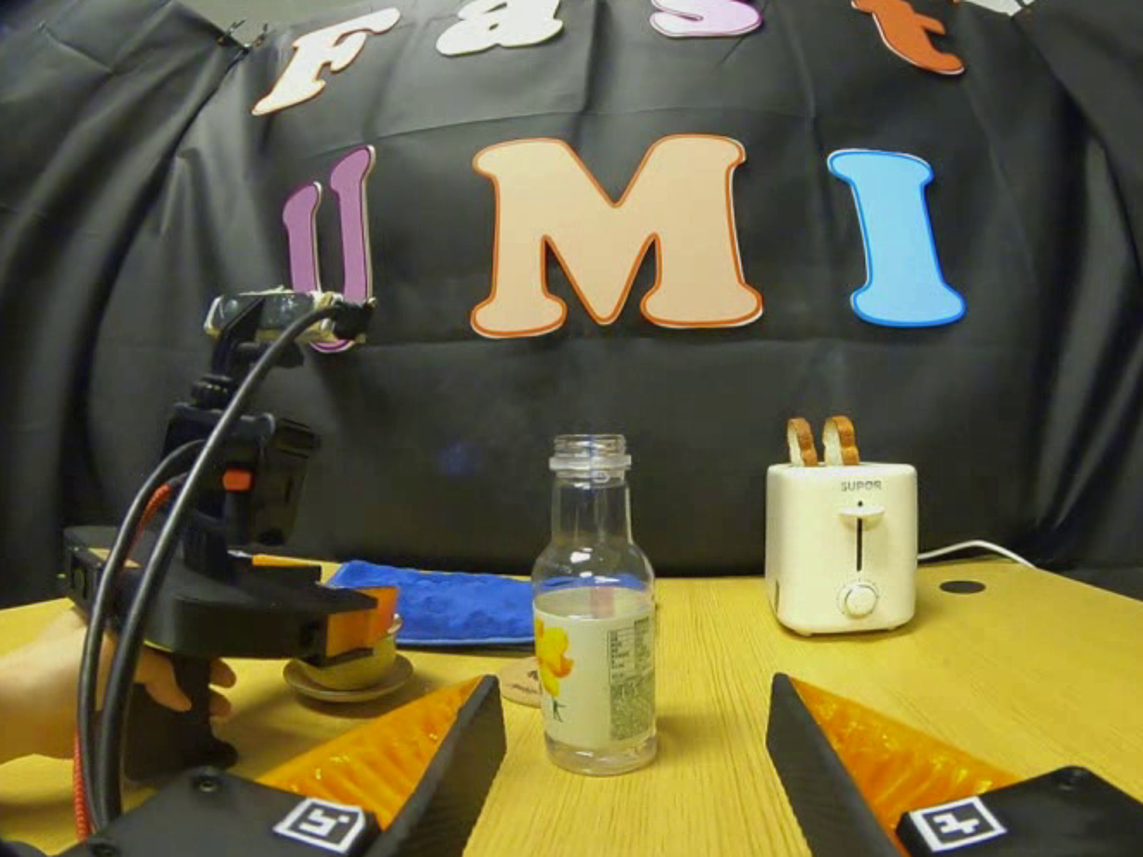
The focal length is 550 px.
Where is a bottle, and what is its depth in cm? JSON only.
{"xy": [590, 569], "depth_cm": 24.9}
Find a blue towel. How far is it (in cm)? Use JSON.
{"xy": [468, 609], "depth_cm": 47.2}
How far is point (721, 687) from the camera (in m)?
0.369
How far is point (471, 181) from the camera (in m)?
0.646
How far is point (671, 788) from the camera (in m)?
0.236
